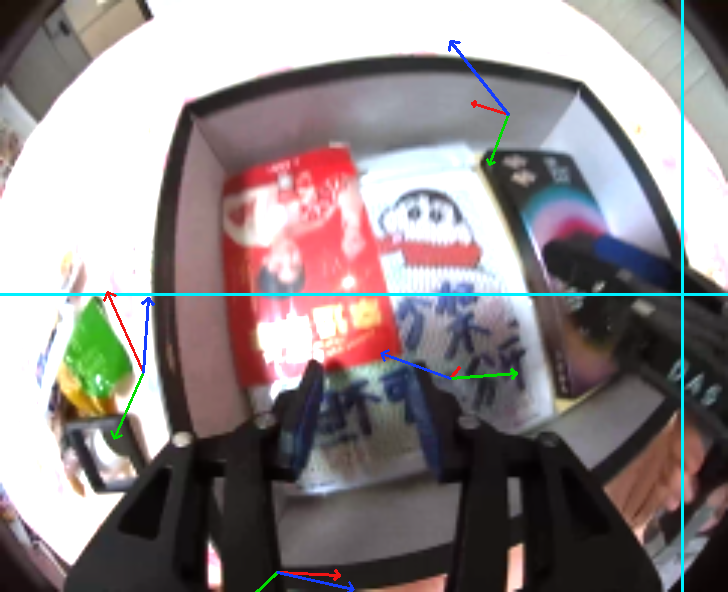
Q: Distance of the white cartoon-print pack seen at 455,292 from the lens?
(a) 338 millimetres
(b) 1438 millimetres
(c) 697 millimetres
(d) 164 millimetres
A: d
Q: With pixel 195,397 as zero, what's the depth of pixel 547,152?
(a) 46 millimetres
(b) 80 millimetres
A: b
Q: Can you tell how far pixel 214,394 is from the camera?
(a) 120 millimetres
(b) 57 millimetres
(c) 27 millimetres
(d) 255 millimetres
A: a
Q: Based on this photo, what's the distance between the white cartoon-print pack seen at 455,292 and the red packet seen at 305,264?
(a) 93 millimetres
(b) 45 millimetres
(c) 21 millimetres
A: a
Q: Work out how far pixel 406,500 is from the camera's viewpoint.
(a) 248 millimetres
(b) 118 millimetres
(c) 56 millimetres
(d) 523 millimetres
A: b
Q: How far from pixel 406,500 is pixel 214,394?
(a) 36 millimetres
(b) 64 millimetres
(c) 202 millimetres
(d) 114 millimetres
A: d
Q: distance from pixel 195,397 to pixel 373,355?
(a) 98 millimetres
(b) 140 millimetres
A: a
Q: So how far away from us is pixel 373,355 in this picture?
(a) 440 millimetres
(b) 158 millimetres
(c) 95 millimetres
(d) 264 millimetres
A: b
